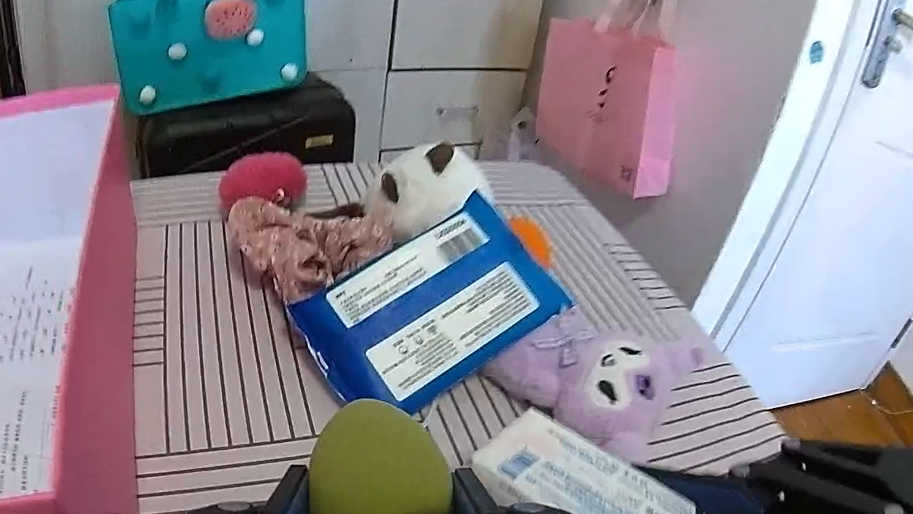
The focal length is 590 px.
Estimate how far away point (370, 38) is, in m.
1.050
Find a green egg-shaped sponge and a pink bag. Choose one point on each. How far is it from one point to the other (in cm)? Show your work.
Green egg-shaped sponge: at (379, 471), depth ~ 13.6 cm
Pink bag: at (607, 93), depth ~ 90.5 cm
Gap across the image ~ 61.5 cm
Depth gap = 90.5 - 13.6 = 76.9 cm
Distance = sqrt(gap across the image**2 + depth gap**2) = sqrt(61.5**2 + 76.9**2) = 98.5 cm
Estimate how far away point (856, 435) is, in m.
1.176
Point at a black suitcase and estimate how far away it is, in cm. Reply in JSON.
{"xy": [309, 122], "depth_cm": 89.9}
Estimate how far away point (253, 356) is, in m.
0.317
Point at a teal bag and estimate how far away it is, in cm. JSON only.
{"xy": [212, 28], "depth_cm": 74.9}
